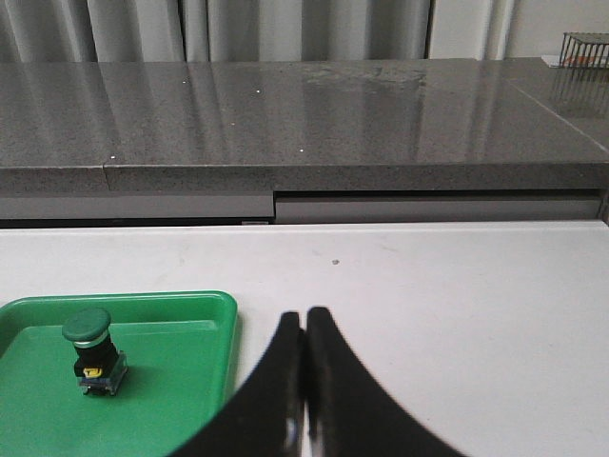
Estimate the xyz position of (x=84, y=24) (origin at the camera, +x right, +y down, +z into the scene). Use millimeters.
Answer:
(-530, -472, 1155)

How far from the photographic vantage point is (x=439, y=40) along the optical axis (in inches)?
44.63

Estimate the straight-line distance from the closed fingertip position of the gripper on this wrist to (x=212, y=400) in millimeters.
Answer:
314

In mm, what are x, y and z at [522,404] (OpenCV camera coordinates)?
(196, 165, 418)

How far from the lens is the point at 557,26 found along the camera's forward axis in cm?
111.0

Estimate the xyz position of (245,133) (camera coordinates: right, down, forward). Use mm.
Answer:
(-87, -129, 722)

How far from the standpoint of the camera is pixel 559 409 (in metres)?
0.413

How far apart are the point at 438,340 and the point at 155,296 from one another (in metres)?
0.300

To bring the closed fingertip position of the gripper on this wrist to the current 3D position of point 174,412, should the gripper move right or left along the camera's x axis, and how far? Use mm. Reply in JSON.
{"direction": "left", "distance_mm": 114}

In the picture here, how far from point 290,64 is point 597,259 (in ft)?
2.505

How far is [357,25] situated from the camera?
113.7cm

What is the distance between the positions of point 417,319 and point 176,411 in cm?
26.0

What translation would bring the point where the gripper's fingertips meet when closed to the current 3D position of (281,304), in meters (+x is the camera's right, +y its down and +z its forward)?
(-0.026, 0.066, 0.415)

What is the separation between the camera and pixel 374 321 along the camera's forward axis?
1.662ft

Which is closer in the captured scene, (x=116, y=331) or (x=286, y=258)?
(x=116, y=331)

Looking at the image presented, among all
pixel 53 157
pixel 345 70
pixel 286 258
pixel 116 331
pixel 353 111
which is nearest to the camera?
pixel 116 331

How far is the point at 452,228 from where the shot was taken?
66.2cm

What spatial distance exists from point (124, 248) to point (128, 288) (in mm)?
92

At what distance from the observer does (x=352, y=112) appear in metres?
0.807

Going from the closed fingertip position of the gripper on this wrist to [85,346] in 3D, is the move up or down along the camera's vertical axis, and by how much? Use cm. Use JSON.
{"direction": "down", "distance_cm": 7.6}

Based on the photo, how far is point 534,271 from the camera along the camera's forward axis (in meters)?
0.579

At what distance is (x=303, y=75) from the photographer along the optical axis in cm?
101.8

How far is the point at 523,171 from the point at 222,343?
448mm

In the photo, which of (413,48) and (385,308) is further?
(413,48)

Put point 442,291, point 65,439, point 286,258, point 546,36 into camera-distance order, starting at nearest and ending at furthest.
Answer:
point 65,439
point 442,291
point 286,258
point 546,36

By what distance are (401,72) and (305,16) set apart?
0.280 meters

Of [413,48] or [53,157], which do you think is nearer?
[53,157]
